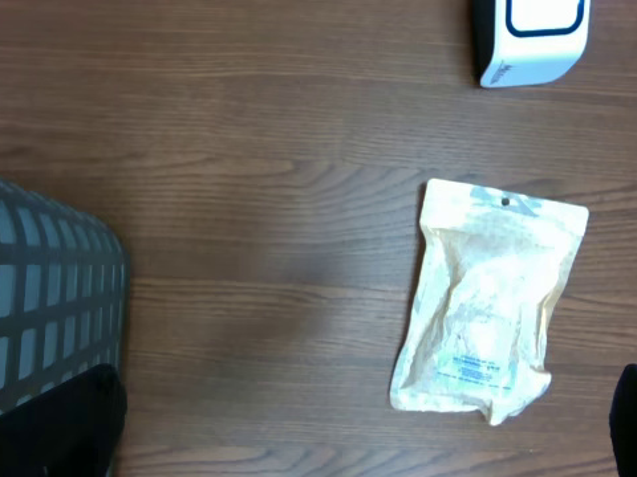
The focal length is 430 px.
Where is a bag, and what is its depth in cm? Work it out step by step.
Location: (503, 236)
Edge pixels: (470, 409), (508, 192)
Size in pixels = √((508 − 470)² + (409 − 192)²) = 220 px
Actual size ≈ 21.6 cm
Depth = focal length × actual size ÷ size in pixels = 430 × 21.6 ÷ 220 = 42.2 cm
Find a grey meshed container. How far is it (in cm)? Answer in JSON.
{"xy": [21, 260], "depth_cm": 22.1}
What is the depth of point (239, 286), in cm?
42.6
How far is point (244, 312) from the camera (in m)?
0.425
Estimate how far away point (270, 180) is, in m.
0.432
